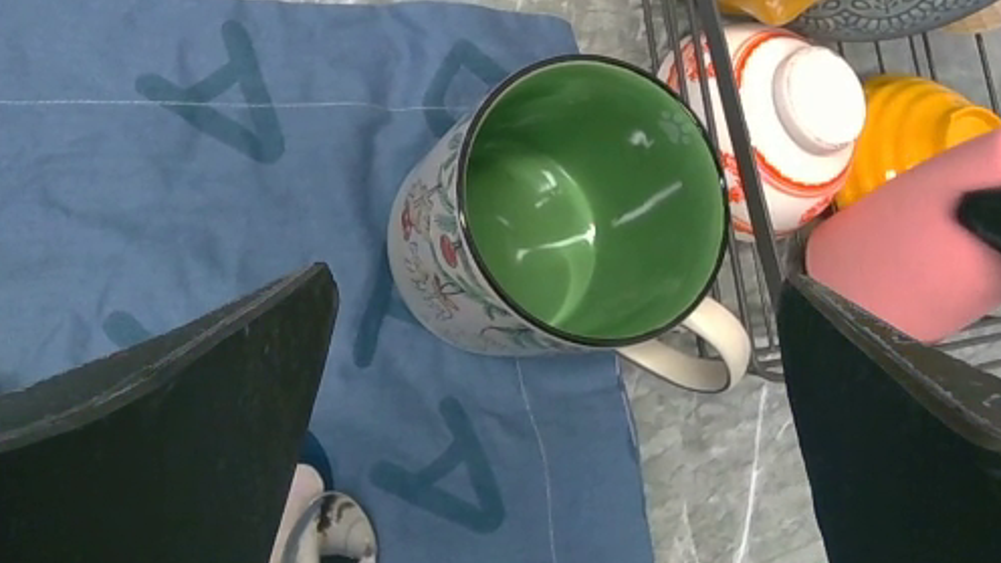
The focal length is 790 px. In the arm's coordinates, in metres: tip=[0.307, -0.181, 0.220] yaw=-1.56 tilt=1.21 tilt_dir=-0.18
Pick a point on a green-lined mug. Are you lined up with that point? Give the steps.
Green-lined mug: pixel (562, 224)
Going straight down, the gripper lands at: (347, 356)
Gap right in the image ≈ 0.090 m
Gap up in the image ≈ 0.064 m
Image right, in the arm's axes = (cos(yaw), sin(yaw)) = (cos(-1.56), sin(-1.56)) = (0.011, -1.000)
Image up, in the arm's axes = (-sin(yaw), cos(yaw)) = (1.000, 0.011)
Move = gap right · image right + gap up · image up = 0.090 · (0.011, -1.000) + 0.064 · (1.000, 0.011) = (0.065, -0.089) m
Goal = tip + move = (0.307, -0.181) + (0.065, -0.089) = (0.372, -0.270) m
Length of the move = √(0.065² + (-0.089)²) = 0.110 m
Lined up (within 0.02 m)? 0.110 ≥ 0.02, so no
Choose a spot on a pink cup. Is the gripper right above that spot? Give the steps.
Pink cup: pixel (895, 251)
Going straight down, the gripper lands at: (347, 356)
Gap right in the image ≈ 0.212 m
Gap up in the image ≈ 0.051 m
Image right, in the arm's axes = (cos(yaw), sin(yaw)) = (cos(-1.56), sin(-1.56)) = (0.011, -1.000)
Image up, in the arm's axes = (-sin(yaw), cos(yaw)) = (1.000, 0.011)
Move = gap right · image right + gap up · image up = 0.212 · (0.011, -1.000) + 0.051 · (1.000, 0.011) = (0.053, -0.211) m
Goal = tip + move = (0.307, -0.181) + (0.053, -0.211) = (0.360, -0.392) m
Length of the move = √(0.053² + (-0.211)²) = 0.218 m
Lined up (within 0.02 m)? 0.218 ≥ 0.02, so no
